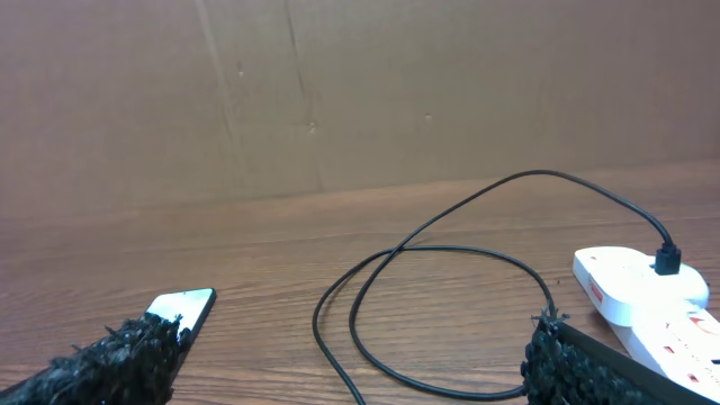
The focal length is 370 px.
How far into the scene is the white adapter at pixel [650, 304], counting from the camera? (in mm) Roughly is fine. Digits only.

262

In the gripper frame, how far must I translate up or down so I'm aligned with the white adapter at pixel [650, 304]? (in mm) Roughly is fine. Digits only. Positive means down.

106

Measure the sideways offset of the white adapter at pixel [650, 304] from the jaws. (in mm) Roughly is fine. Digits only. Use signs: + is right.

213

